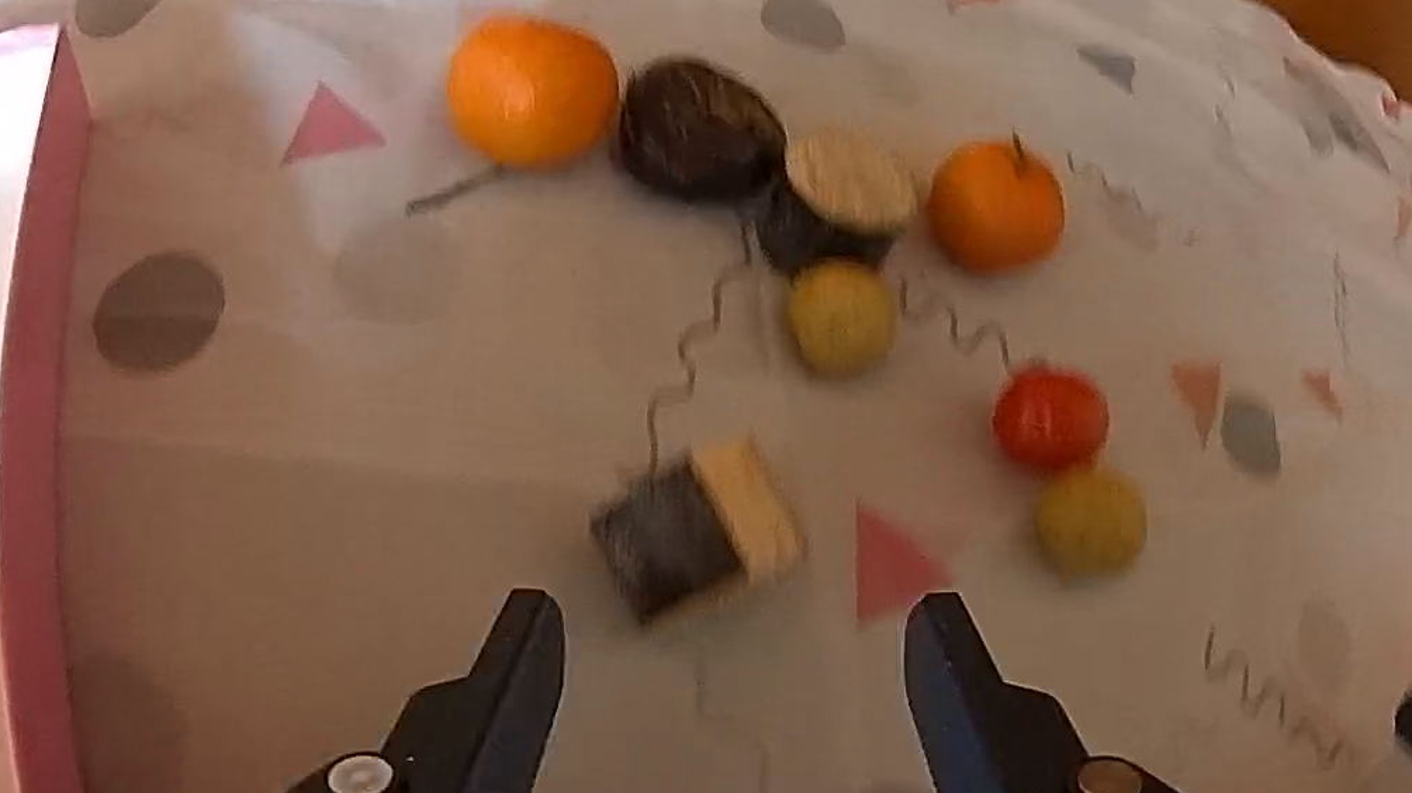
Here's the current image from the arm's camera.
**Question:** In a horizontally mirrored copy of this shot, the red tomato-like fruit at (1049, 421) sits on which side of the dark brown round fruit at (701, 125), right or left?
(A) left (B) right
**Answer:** A

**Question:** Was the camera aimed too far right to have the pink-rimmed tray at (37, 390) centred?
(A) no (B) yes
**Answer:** B

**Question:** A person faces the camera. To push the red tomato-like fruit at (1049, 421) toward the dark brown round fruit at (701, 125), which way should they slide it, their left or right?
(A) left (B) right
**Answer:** B

